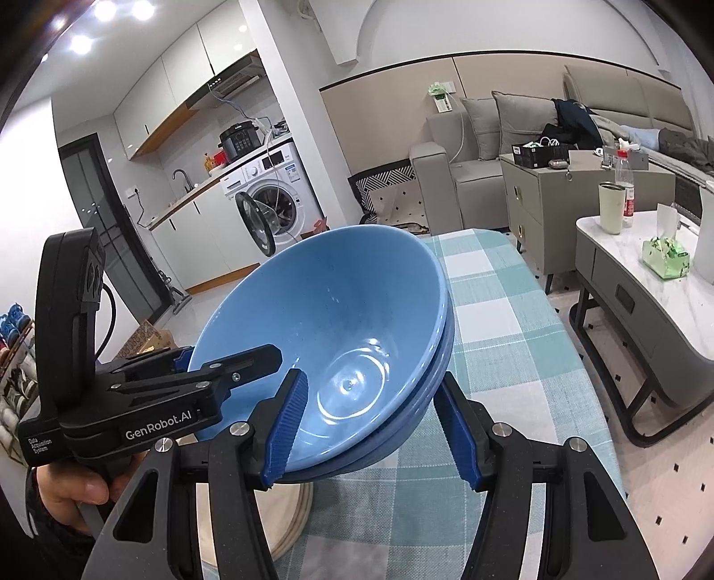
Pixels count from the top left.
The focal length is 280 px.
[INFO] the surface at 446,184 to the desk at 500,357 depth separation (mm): 965
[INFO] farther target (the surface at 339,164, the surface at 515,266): surface at 339,164
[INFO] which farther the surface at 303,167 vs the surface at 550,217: surface at 303,167
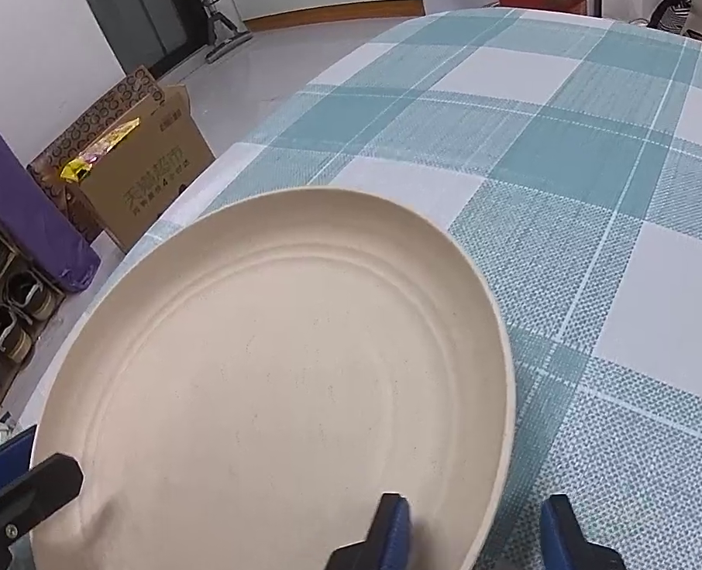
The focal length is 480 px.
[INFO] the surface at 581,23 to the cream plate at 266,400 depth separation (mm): 149
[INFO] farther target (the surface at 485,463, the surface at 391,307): surface at 391,307
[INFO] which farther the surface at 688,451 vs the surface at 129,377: surface at 129,377
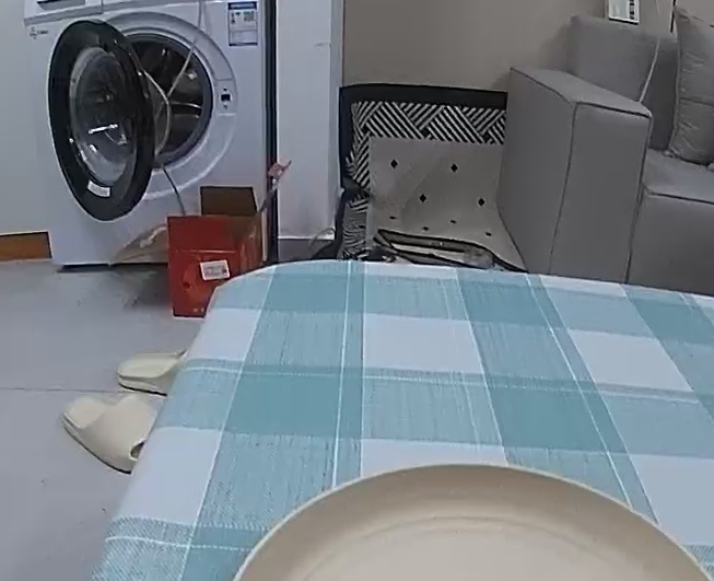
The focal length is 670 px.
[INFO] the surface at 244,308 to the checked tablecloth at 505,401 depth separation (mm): 103
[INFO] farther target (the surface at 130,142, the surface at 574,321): surface at 130,142
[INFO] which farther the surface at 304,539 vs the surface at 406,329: surface at 406,329
